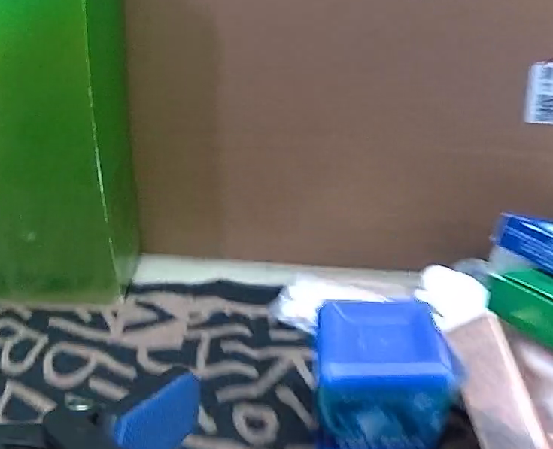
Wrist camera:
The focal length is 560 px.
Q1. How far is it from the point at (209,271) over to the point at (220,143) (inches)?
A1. 3.5 in.

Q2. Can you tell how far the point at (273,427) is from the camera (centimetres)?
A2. 25.7 cm.

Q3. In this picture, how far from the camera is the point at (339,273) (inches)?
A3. 15.1 in.

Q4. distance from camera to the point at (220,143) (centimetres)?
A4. 36.0 cm.

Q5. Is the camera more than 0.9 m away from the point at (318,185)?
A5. No.

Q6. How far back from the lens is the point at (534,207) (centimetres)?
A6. 34.8 cm.

